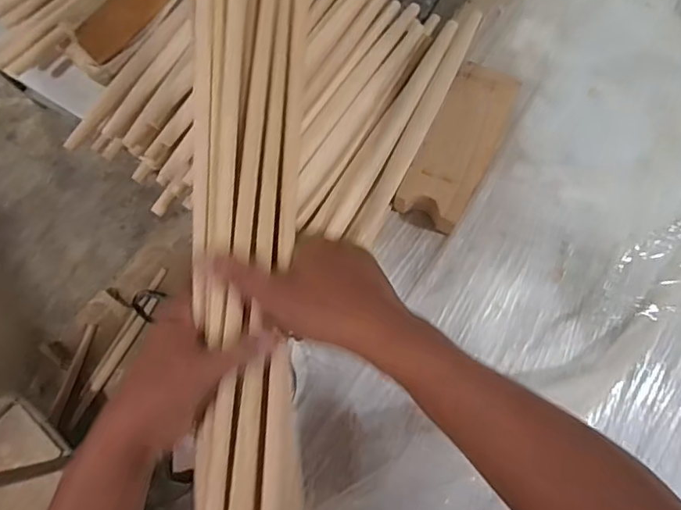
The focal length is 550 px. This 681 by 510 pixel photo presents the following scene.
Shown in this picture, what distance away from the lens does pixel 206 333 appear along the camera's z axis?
424 mm

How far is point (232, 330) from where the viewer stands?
0.413 m

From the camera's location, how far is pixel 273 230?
42.0 centimetres

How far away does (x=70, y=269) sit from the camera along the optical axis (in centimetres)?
155.5

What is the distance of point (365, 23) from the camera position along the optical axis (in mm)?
683

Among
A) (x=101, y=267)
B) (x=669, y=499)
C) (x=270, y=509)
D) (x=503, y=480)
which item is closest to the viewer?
(x=669, y=499)

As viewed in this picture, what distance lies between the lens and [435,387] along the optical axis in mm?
378

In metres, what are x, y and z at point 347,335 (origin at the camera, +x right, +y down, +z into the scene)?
(0.006, 0.055, 0.386)

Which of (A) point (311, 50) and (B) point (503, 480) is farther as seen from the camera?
(A) point (311, 50)

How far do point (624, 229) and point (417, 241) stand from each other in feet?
0.845

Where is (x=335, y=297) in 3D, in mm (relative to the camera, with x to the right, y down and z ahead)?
(-2, 29, 390)

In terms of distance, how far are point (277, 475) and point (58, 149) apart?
152.5 cm

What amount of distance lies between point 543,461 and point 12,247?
62.42 inches

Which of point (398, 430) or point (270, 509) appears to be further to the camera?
point (398, 430)

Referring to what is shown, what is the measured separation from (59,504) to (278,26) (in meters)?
0.371

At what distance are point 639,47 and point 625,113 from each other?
0.101 m

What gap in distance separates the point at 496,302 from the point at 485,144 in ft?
0.635

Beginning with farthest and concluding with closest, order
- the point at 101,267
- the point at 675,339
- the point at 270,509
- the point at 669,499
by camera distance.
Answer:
the point at 101,267
the point at 675,339
the point at 270,509
the point at 669,499

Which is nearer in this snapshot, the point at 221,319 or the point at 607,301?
the point at 221,319

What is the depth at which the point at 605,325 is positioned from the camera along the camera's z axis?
63.7cm

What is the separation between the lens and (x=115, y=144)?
27.67 inches

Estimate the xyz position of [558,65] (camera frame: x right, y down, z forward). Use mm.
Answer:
(299, -260, 716)

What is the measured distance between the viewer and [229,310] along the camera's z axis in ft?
1.356
